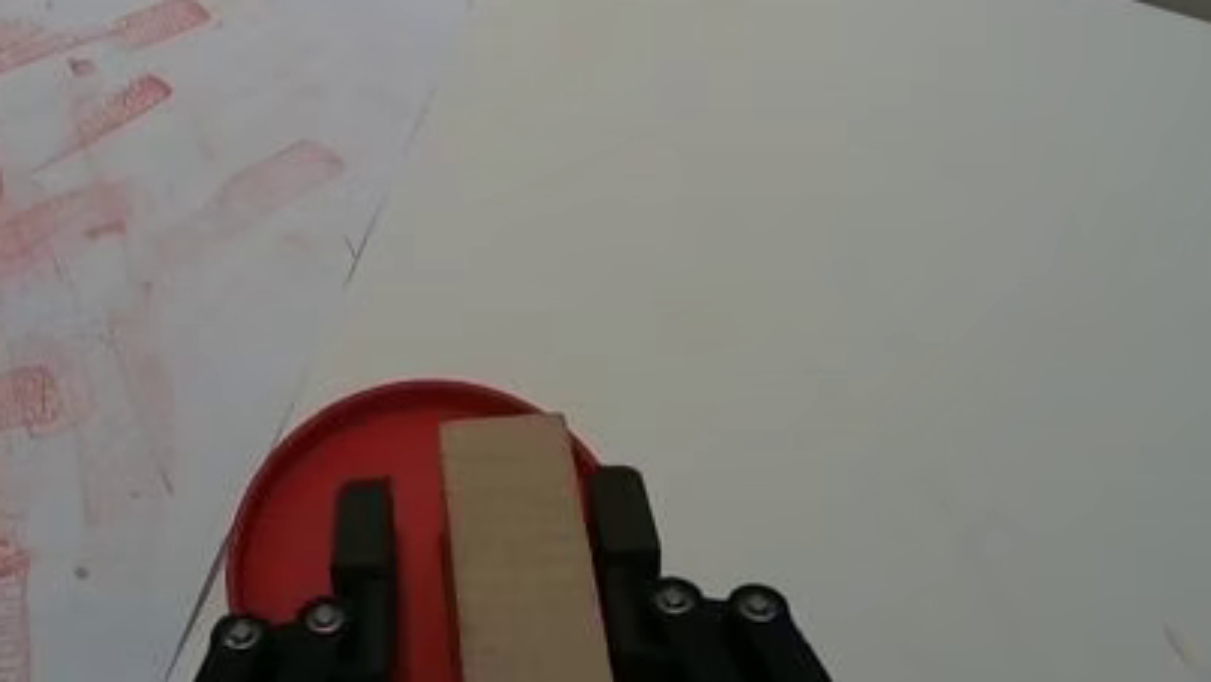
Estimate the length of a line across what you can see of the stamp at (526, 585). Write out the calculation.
True size ~ 1.8 cm
Endpoints: (455, 593), (592, 579)
Size in the image = sqrt((592 - 455)**2 + (593 - 579)**2) = 138 px
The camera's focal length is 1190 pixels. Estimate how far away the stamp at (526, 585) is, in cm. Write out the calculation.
Depth = focal length * true size / size in the image = 1190 * 1.8 / 138 = 15.5 cm
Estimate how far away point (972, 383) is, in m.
0.229
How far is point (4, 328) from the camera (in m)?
0.223
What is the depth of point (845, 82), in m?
0.272
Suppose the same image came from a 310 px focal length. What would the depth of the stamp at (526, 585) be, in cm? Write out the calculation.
Depth = focal length * true size / size in the image = 310 * 1.8 / 138 = 4.0 cm
